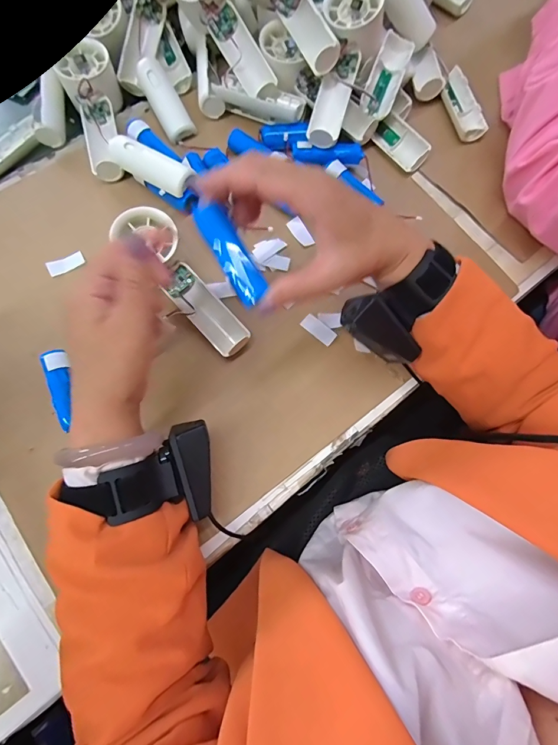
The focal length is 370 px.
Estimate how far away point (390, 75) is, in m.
0.380
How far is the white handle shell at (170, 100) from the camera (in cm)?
40.7
